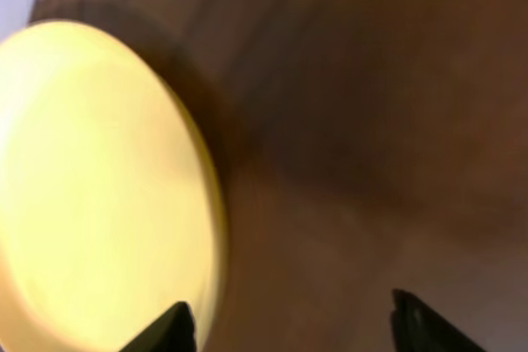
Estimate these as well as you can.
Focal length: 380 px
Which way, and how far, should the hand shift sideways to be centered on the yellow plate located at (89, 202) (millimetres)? 101 to the left
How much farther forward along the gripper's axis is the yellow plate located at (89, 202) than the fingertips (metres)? 0.102
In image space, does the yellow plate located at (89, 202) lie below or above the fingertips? above
